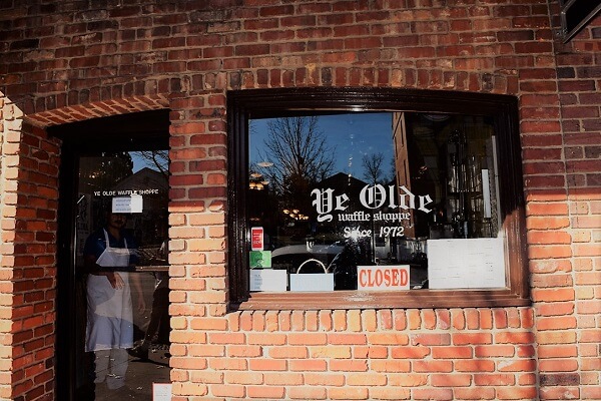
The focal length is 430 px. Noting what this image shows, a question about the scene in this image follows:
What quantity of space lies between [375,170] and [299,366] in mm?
1471

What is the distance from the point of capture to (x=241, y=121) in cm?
311

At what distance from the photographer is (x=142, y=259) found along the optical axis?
3660 mm

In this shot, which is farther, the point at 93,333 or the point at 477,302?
the point at 93,333

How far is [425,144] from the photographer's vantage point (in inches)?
126

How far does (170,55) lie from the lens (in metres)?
3.11

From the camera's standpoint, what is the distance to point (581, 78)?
2.93 meters

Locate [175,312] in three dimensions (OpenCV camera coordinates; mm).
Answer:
(-839, 752, 2912)

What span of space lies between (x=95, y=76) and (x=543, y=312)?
348 cm

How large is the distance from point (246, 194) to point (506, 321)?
1926 mm

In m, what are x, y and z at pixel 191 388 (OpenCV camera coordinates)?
(-0.72, 1.25, 2.88)

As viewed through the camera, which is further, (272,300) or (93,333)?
(93,333)

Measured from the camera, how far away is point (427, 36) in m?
3.00

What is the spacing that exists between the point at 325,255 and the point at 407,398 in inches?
42.6

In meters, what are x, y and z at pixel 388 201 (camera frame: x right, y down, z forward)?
(0.64, 0.00, 3.17)

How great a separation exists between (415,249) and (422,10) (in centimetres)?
168

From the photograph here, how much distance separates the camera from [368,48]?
2998 mm

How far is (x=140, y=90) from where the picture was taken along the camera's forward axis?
309 cm

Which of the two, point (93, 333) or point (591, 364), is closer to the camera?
point (591, 364)

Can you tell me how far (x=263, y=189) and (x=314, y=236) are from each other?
1.65 feet

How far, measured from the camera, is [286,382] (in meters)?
2.84
